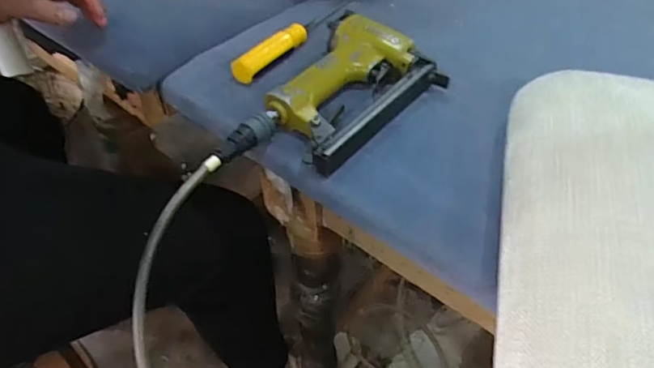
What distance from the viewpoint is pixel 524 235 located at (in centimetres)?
32.2

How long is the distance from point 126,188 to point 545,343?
692 millimetres

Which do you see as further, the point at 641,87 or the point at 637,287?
the point at 641,87

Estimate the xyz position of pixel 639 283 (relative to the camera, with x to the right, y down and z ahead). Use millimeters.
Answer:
(177, 56, 284)

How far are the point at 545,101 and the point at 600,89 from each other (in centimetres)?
4.8

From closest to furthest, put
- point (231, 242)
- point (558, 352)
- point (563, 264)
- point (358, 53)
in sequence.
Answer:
1. point (558, 352)
2. point (563, 264)
3. point (358, 53)
4. point (231, 242)

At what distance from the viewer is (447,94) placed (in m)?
0.526

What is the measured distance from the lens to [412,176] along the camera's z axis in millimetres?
435

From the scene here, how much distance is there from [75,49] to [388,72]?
37.3 centimetres

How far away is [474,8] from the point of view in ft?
2.193

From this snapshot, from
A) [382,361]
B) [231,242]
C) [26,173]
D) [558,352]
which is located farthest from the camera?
[382,361]

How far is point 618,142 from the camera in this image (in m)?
0.363

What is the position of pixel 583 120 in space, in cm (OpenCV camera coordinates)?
(19.3, -4.8, 37.9)

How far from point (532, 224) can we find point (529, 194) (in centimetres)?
2.9

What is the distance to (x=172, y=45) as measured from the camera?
0.616 metres

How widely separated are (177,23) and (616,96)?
49.3cm

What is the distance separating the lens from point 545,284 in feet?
0.962

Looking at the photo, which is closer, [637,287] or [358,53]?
[637,287]

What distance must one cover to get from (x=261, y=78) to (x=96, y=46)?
203 millimetres

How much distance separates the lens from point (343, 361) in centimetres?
106.7

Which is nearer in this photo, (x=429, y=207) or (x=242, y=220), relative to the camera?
(x=429, y=207)

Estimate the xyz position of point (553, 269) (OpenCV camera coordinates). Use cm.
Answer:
(13.4, 5.1, 29.8)

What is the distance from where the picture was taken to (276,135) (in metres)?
0.481
